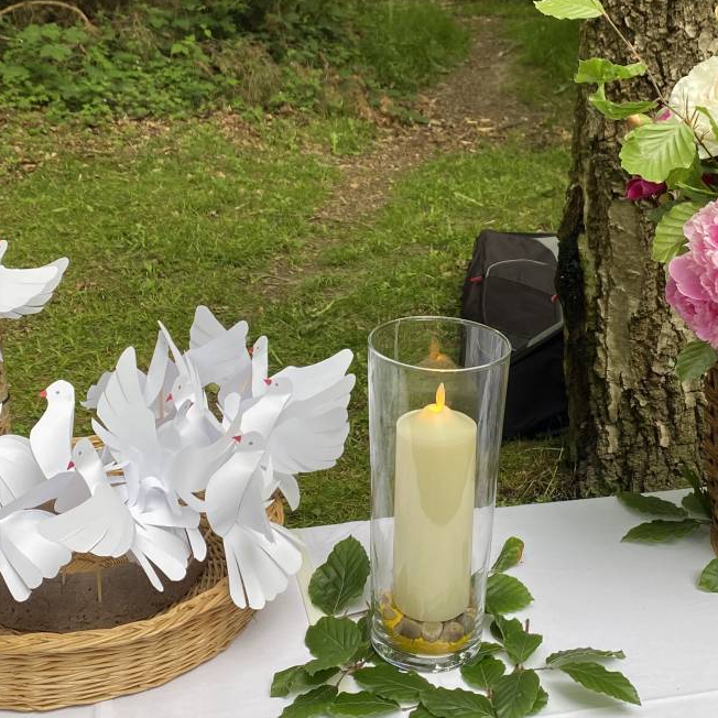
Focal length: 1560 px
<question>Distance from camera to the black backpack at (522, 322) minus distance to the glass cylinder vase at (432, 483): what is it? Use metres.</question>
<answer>1.98 meters</answer>
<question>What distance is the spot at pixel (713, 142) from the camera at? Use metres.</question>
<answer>1.35 meters</answer>
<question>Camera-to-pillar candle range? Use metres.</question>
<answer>1.26 meters</answer>
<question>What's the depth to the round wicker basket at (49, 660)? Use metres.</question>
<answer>1.20 meters</answer>
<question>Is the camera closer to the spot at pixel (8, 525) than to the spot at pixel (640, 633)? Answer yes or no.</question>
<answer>Yes</answer>
